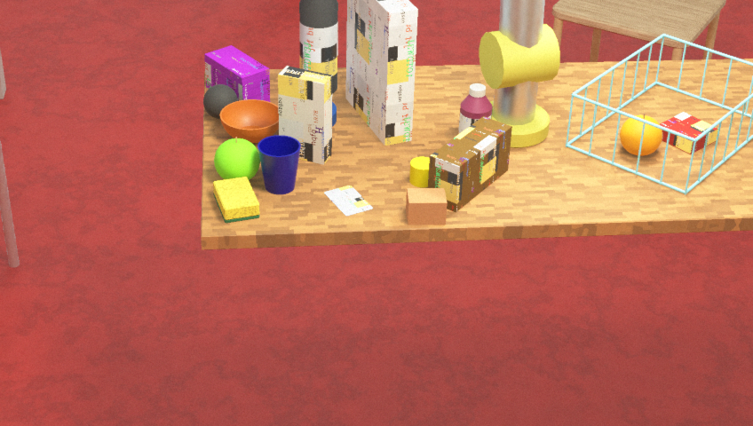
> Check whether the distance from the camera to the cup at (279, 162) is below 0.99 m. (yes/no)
no
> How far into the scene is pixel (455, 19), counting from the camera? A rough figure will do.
5.0 m or so.
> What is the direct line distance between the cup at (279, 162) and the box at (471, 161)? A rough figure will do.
Roughly 0.3 m in a straight line.
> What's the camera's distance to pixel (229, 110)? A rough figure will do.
Approximately 2.5 m.
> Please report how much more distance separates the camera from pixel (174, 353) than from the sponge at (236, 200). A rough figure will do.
Pixel (174, 353) is farther by 1.0 m.
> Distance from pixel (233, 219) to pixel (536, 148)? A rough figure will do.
0.6 m
